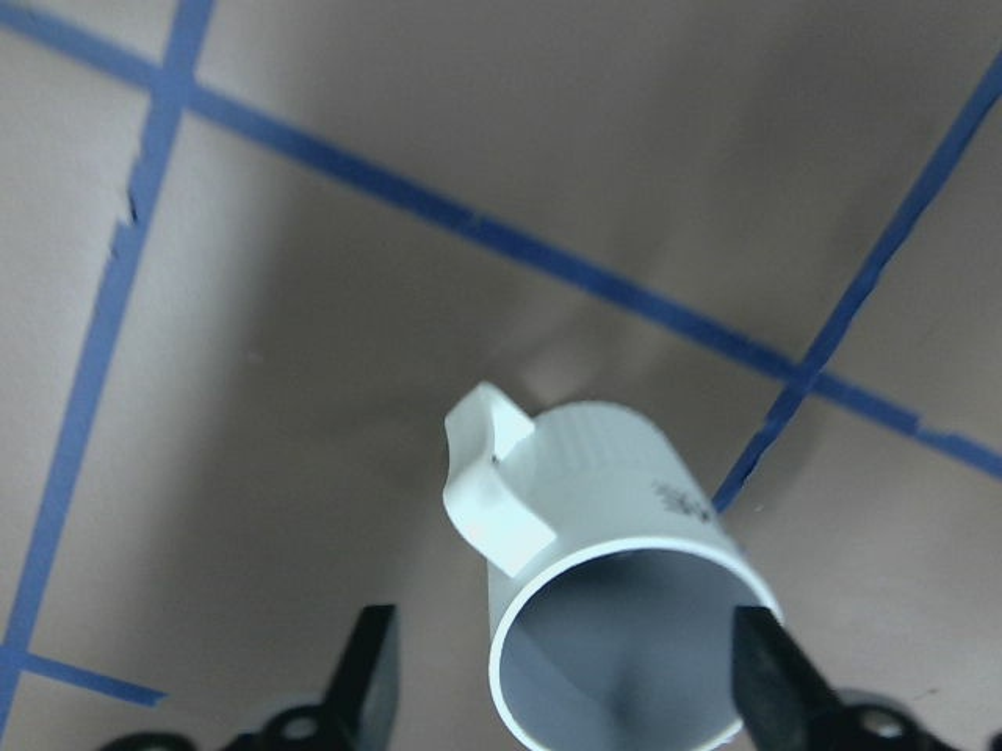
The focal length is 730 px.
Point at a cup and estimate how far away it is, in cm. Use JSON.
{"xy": [572, 664], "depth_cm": 24.7}
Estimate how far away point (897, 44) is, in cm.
23.5
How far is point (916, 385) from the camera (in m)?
0.282
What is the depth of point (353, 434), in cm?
27.4
